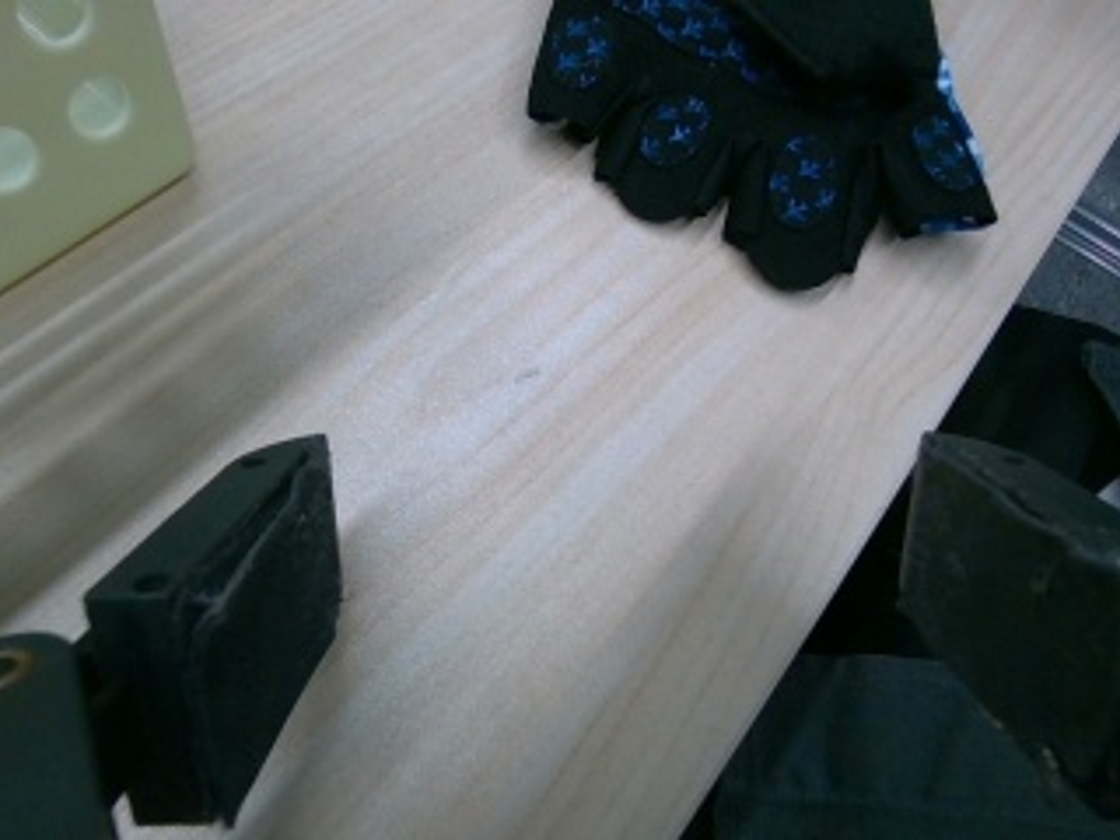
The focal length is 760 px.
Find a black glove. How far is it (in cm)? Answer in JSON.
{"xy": [768, 120], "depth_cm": 14.9}
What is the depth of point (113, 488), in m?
0.11
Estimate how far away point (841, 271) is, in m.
0.14
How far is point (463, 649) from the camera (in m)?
0.10
